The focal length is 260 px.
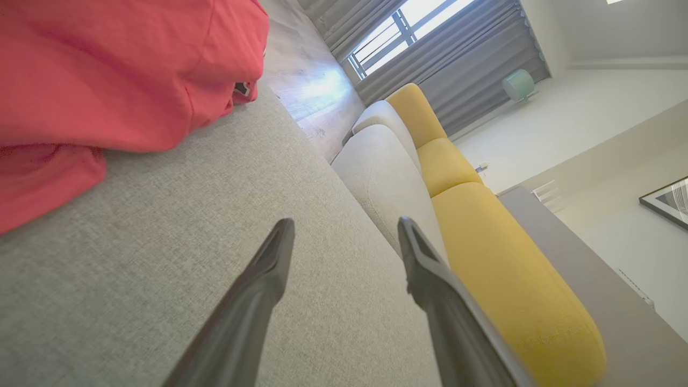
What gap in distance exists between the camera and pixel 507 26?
9.802ft

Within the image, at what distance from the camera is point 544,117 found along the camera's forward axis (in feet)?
7.829

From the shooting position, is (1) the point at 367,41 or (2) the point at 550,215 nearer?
(2) the point at 550,215

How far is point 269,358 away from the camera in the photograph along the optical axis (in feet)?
0.552

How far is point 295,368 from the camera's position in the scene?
0.181 meters

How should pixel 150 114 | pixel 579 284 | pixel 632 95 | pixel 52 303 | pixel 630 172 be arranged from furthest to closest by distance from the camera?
pixel 632 95, pixel 630 172, pixel 579 284, pixel 150 114, pixel 52 303

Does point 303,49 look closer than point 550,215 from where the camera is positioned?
No

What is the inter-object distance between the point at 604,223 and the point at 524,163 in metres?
0.675

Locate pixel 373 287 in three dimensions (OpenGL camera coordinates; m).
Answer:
(0.036, -0.101, -0.321)

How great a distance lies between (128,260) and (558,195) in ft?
7.476

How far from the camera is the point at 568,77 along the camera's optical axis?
2.794 meters

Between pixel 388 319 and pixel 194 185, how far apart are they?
0.833ft

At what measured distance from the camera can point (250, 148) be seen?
260 mm

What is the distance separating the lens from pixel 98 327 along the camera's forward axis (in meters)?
0.113

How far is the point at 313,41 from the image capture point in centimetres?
274.4

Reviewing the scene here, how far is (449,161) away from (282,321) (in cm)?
207.6

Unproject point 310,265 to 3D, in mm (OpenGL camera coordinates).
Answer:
(-31, -56, -244)

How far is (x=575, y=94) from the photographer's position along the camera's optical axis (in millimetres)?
2380

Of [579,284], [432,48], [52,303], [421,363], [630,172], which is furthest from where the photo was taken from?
[432,48]

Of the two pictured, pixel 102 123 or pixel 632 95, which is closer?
pixel 102 123

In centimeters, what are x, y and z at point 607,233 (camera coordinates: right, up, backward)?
(149.1, -15.9, -142.3)

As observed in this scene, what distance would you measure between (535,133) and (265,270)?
2.828 meters

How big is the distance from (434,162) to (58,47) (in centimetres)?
227.8
